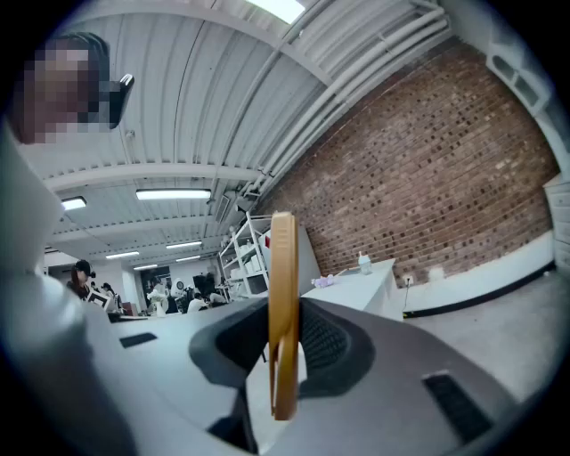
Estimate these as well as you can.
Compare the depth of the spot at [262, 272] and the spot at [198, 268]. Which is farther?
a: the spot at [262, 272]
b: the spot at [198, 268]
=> b
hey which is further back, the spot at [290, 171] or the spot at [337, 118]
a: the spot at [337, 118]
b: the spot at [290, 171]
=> b
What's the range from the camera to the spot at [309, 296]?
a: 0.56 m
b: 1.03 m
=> b
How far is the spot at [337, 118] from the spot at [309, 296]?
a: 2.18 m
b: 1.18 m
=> a
